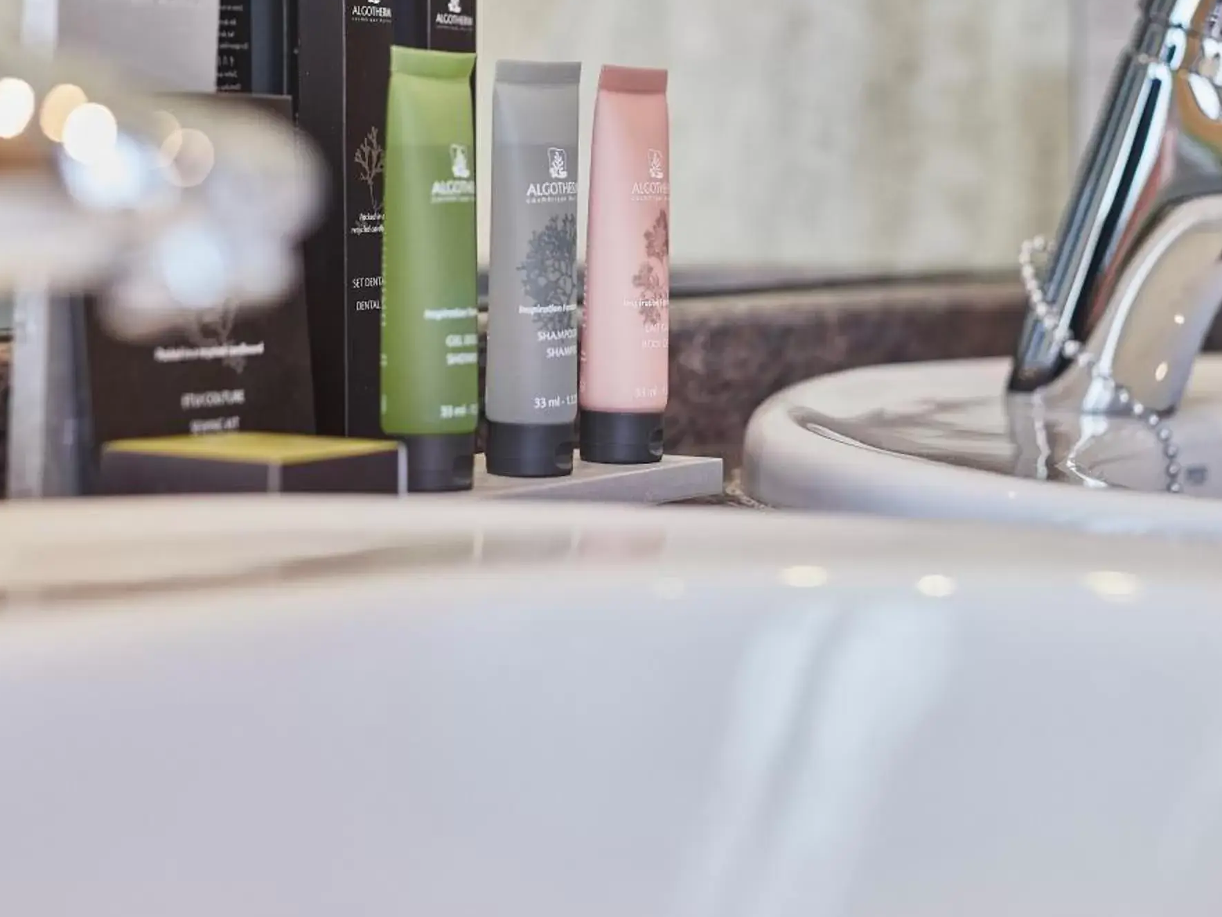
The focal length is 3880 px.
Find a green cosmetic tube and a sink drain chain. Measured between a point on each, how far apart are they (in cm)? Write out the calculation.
Green cosmetic tube: pixel (429, 269), depth: about 108.2 cm
Sink drain chain: pixel (1091, 361), depth: about 127.0 cm
Gap in the image plane: about 21.4 cm
Depth gap = 127.0 - 108.2 = 18.8 cm
Straight-line distance = sqrt(gap in the image plane^2 + depth gap^2) = sqrt(21.4^2 + 18.8^2) = 28.5 cm
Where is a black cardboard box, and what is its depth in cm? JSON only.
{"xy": [346, 86], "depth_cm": 110.2}
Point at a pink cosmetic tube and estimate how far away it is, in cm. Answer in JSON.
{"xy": [625, 274], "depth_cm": 113.8}
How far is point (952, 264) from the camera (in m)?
1.61
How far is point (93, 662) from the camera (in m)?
0.85
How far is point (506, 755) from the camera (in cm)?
87.7
